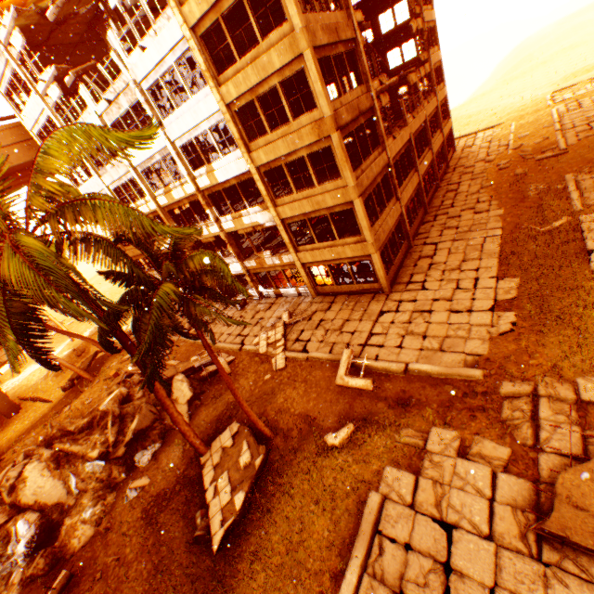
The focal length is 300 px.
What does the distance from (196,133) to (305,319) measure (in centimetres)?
1209

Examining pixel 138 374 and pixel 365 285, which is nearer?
pixel 365 285

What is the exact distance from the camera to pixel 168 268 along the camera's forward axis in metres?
7.84

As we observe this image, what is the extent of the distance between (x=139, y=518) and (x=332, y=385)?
9057mm

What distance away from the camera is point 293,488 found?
931cm

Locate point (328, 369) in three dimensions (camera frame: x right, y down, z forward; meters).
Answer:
(1.47, 3.43, 14.00)

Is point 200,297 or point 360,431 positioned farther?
point 360,431

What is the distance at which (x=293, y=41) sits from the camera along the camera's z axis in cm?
1120

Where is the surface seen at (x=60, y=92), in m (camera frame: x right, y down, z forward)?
(-15.48, -13.42, 19.47)

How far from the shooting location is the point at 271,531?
8812 mm

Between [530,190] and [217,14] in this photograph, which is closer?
[217,14]

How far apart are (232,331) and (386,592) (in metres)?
16.0

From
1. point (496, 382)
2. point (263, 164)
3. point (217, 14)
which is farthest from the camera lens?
point (263, 164)

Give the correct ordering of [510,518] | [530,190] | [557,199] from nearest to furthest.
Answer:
[510,518] → [557,199] → [530,190]

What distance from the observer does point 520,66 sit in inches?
3105

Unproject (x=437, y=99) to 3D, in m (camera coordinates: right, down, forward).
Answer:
(12.38, -17.37, 26.16)

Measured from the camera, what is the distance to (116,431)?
14227 millimetres

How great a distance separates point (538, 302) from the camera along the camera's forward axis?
475 inches

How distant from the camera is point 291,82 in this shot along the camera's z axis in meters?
20.9

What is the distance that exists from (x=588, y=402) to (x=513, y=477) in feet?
9.87

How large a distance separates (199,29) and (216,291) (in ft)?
39.1

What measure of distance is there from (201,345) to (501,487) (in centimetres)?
1794

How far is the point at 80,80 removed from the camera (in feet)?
61.9
